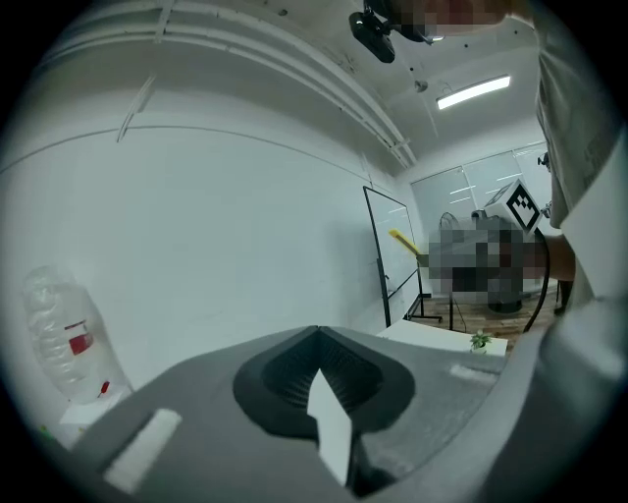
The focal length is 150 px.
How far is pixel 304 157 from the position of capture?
112.0cm

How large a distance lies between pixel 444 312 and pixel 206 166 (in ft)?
10.61

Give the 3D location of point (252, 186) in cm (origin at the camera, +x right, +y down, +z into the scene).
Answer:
(-37.6, -39.6, 80.1)

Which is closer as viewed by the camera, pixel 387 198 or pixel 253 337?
pixel 253 337

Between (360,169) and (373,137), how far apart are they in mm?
1610

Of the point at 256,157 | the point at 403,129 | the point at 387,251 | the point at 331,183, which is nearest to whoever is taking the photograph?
the point at 256,157

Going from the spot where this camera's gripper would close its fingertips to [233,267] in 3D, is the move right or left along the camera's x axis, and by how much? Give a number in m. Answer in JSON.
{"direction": "left", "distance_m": 0.421}

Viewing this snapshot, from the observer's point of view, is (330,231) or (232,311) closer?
(232,311)

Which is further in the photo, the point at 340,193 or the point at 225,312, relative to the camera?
the point at 340,193

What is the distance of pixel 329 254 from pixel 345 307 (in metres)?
0.45

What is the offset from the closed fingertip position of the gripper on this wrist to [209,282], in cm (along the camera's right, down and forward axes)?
(-50.4, 8.7, 48.8)

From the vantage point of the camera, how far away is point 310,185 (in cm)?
111.0

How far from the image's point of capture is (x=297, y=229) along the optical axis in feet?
3.19

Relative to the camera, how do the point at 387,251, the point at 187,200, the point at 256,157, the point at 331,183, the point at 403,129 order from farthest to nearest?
the point at 403,129 → the point at 331,183 → the point at 387,251 → the point at 256,157 → the point at 187,200

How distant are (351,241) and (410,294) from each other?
1.75 meters

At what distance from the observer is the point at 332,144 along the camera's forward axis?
1443mm

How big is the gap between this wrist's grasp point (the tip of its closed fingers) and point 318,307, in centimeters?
93.4

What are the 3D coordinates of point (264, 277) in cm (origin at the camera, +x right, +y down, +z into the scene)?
(-28.1, 13.8, 78.0)

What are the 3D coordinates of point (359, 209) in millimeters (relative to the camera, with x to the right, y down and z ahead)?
(470, -459, 1519)

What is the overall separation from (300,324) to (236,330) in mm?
386

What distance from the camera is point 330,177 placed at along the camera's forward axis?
4.230 ft

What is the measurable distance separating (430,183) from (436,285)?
1986mm

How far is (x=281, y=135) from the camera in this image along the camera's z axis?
1.00 m

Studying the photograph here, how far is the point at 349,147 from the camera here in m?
1.71

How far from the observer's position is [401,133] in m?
2.35

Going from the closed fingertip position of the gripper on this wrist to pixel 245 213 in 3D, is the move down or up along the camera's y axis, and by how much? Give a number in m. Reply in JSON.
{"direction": "up", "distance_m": 0.267}

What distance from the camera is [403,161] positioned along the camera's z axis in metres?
2.21
